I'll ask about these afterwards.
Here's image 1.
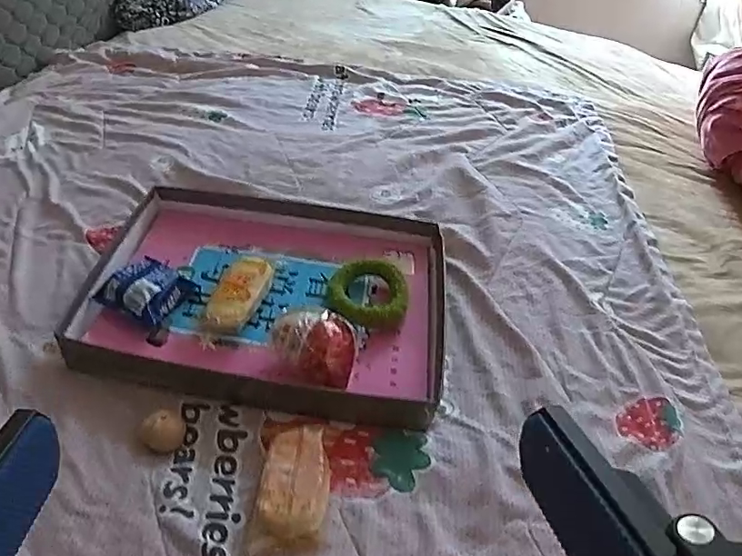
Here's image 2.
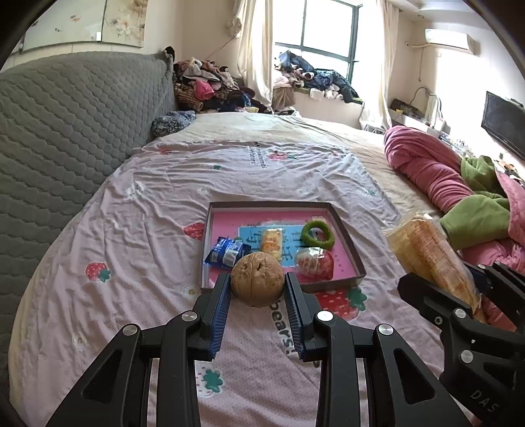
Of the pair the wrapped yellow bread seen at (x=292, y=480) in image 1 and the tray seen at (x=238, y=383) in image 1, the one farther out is the tray.
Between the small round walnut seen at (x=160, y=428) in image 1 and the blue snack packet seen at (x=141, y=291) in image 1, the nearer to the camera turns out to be the small round walnut.
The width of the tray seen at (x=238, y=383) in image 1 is 31.8 cm.
